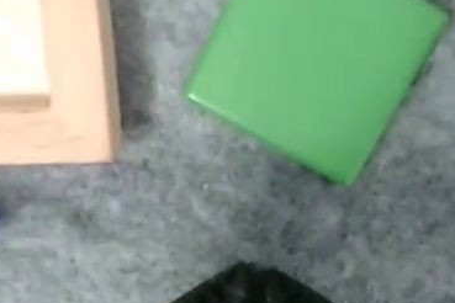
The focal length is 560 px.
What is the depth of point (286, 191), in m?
0.11
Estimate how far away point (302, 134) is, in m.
0.10
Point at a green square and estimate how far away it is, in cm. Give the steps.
Position in the image: (318, 44)
Opposite edges: (225, 0), (400, 102)
Apparent size = √((400 - 225)² + (102 - 0)²) = 203 px
True size ≈ 3.5 cm
Depth = focal length × true size / apparent size = 560 × 3.5 / 203 = 9.7 cm
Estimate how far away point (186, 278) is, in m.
0.12
